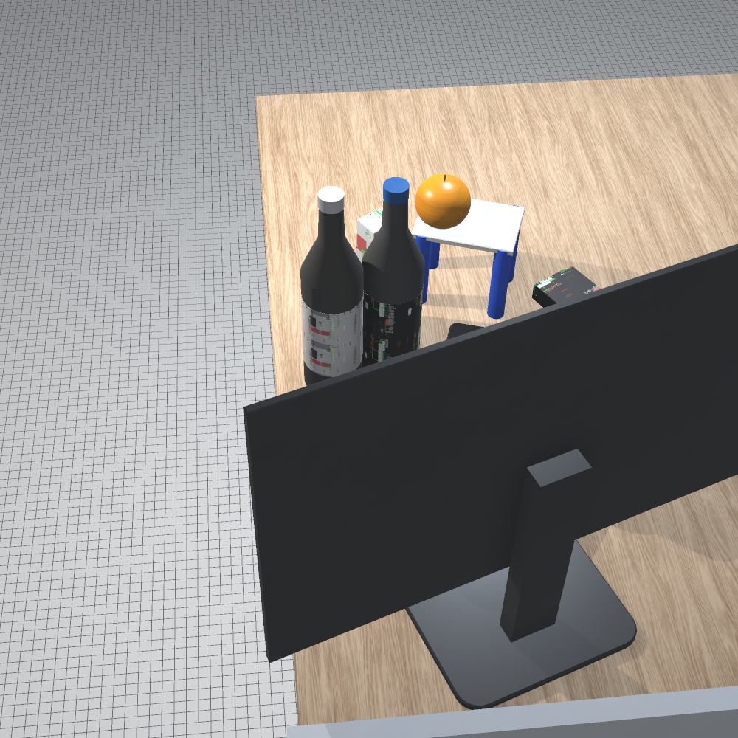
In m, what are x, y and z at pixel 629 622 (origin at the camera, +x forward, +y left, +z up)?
(1.290, -0.285, -0.277)

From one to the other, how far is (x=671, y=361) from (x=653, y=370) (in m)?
0.020

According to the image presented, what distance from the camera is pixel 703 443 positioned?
1.214 m

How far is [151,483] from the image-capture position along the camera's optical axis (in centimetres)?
227.0

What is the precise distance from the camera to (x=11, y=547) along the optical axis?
2.161 metres

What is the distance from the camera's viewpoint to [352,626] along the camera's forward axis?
1.152 m

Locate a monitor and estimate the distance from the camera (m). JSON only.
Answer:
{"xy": [496, 477], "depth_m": 1.082}

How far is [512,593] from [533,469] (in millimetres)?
193

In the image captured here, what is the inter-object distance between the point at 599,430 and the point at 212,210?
188.8 centimetres

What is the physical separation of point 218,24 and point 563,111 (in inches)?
68.50

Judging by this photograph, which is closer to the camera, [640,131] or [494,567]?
[494,567]

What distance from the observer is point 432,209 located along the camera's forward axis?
1.530m

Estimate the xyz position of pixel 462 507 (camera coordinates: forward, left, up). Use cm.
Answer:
(109.2, -8.6, -12.8)

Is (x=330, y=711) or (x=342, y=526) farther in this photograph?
(x=330, y=711)

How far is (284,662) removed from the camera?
2007 millimetres

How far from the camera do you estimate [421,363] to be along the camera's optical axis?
3.021 feet

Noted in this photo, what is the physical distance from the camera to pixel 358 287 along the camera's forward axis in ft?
4.628
